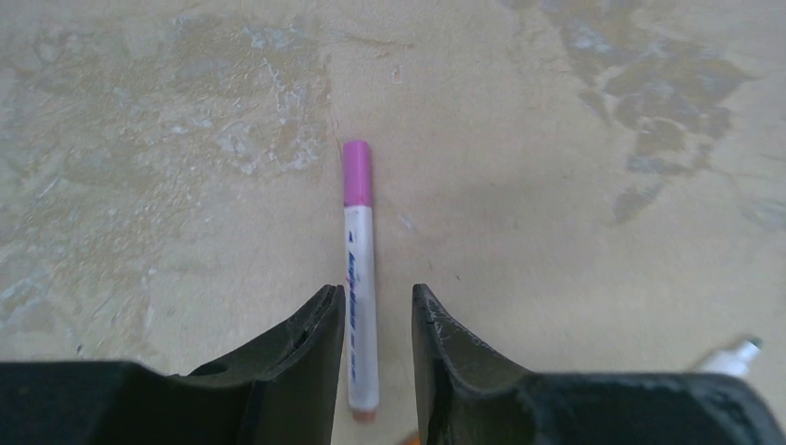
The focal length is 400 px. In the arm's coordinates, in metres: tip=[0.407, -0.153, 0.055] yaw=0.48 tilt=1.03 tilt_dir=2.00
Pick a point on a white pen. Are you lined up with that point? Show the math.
White pen: at (359, 229)
Spot straight below the gripper: (375, 292)
Offset right in the image ≈ -0.009 m
Offset up in the image ≈ 0.027 m
Image right, in the arm's axes = (cos(yaw), sin(yaw)) = (cos(0.48), sin(0.48)) = (0.887, 0.462)
Image up, in the arm's axes = (-sin(yaw), cos(yaw)) = (-0.462, 0.887)
Move = offset right × image right + offset up × image up = -0.009 × (0.887, 0.462) + 0.027 × (-0.462, 0.887) = (-0.020, 0.020) m
Goal = tip + move = (0.407, -0.153) + (-0.020, 0.020) = (0.387, -0.133) m
Distance to move = √((-0.020)² + 0.020²) = 0.028 m
Lined up (within 0.02 m)? 0.028 ≥ 0.02, so no
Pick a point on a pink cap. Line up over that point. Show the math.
Pink cap: at (356, 147)
Spot straight below the gripper: (375, 292)
Offset right in the image ≈ -0.011 m
Offset up in the image ≈ 0.064 m
Image right, in the arm's axes = (cos(yaw), sin(yaw)) = (cos(0.48), sin(0.48)) = (0.887, 0.462)
Image up, in the arm's axes = (-sin(yaw), cos(yaw)) = (-0.462, 0.887)
Move = offset right × image right + offset up × image up = -0.011 × (0.887, 0.462) + 0.064 × (-0.462, 0.887) = (-0.039, 0.052) m
Goal = tip + move = (0.407, -0.153) + (-0.039, 0.052) = (0.368, -0.101) m
Distance to move = √((-0.039)² + 0.052²) = 0.065 m
Lined up already (within 0.02 m)? 0.065 ≥ 0.02, so no
